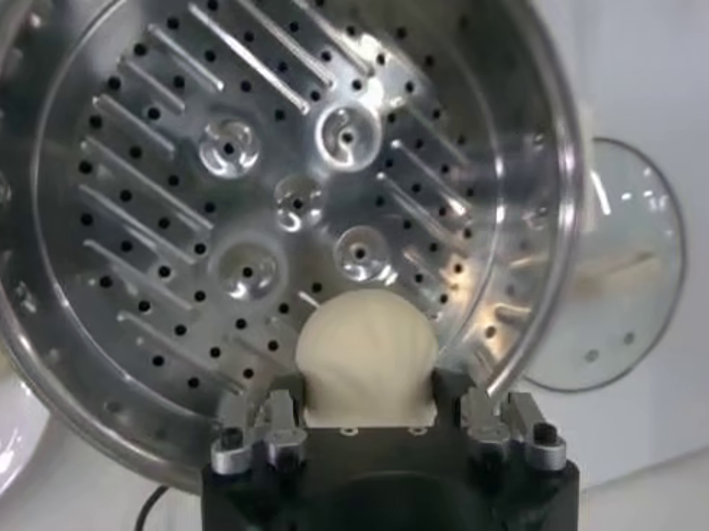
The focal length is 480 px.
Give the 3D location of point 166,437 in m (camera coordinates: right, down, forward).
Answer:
(-0.098, 0.090, 0.245)

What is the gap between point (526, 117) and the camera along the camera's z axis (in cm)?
28.3

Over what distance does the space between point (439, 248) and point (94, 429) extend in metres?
0.22

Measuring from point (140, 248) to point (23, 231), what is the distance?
56 millimetres

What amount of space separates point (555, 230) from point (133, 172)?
240 millimetres

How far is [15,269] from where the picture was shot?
8.52 inches

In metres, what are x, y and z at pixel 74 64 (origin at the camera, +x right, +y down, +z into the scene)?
(-0.144, -0.103, 0.243)

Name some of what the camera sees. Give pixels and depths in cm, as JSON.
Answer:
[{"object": "baozi", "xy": [366, 358], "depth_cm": 22.3}, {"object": "empty perforated tray", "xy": [262, 217], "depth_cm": 28.3}]

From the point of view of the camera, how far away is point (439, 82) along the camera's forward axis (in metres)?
0.31

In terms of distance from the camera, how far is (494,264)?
323 mm

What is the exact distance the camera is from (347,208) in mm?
297

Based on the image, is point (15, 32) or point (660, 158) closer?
point (15, 32)

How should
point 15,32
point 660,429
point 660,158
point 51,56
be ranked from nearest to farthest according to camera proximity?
1. point 15,32
2. point 51,56
3. point 660,158
4. point 660,429

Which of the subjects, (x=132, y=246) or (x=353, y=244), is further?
(x=353, y=244)

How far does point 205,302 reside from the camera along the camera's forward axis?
0.28m

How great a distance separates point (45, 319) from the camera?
231 millimetres

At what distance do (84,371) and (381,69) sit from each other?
24.1 cm

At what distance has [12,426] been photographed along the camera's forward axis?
0.38 meters
